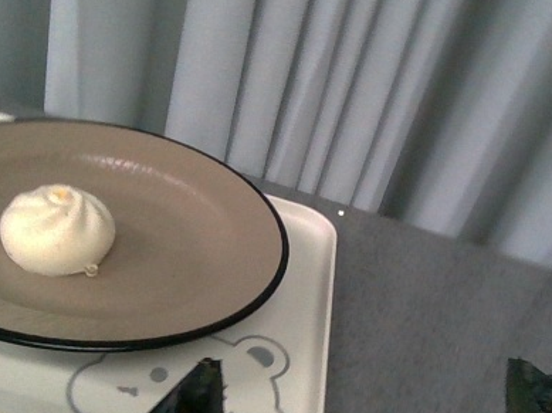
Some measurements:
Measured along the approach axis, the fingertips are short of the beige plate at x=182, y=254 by twenty-four centimetres.
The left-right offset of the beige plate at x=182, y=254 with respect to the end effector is nine centimetres to the left.
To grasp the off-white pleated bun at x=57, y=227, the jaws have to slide left.
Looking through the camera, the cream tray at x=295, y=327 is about thirty-seven centimetres away.
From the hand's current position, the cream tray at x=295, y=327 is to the left.
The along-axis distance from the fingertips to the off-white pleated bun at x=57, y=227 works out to eighteen centimetres.
